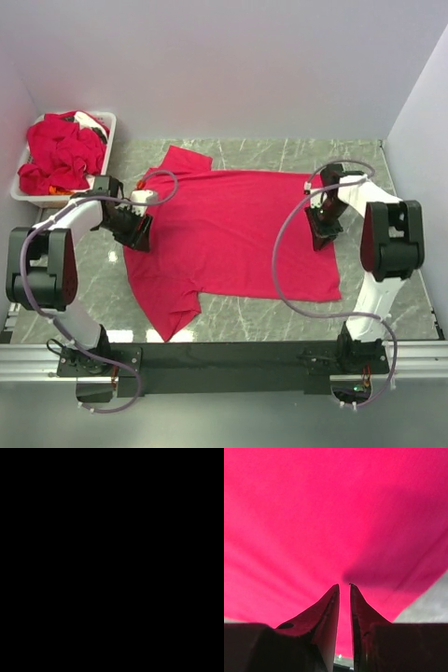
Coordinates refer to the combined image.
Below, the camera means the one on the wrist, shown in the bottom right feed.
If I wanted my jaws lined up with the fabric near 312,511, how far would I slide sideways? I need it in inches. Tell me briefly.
Probably 0.7 inches to the left.

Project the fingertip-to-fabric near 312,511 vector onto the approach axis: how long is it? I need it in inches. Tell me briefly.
0.7 inches or so.

